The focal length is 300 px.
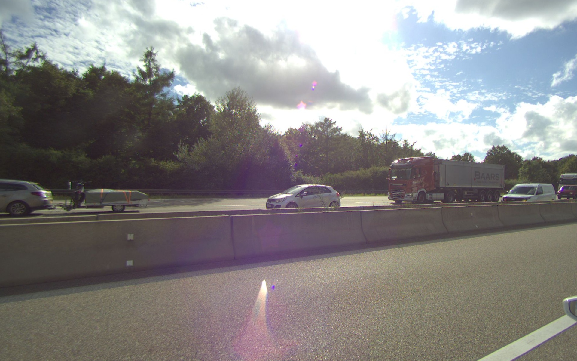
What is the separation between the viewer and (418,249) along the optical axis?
6.59 m

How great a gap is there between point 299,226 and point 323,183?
35.2 metres

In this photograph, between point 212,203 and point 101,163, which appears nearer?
point 212,203

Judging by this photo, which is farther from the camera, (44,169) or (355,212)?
(44,169)

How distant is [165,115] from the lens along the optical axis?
4133 cm

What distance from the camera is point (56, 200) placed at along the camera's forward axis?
42.3ft

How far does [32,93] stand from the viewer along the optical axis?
33.1 metres

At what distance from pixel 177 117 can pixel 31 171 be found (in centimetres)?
2070

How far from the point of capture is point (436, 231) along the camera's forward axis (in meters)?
9.11

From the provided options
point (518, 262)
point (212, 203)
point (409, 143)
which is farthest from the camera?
point (409, 143)

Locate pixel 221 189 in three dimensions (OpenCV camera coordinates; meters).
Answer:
(-6.97, 0.60, 29.65)

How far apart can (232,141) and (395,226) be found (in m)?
29.8

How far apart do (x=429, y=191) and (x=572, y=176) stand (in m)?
44.6

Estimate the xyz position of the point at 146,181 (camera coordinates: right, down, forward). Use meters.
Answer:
(-14.79, -0.07, 30.38)

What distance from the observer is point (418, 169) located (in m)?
23.9

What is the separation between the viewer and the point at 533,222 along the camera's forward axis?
39.7 feet

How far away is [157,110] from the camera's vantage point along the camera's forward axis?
43243 mm

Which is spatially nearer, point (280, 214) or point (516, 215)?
point (280, 214)

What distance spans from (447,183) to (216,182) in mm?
23717

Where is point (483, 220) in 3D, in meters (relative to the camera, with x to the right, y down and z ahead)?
(6.96, 1.32, 10.68)

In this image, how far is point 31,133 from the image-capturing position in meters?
33.8

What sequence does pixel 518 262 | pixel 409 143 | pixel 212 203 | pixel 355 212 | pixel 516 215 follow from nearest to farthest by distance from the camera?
pixel 518 262, pixel 355 212, pixel 516 215, pixel 212 203, pixel 409 143

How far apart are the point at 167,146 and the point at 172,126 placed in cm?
293
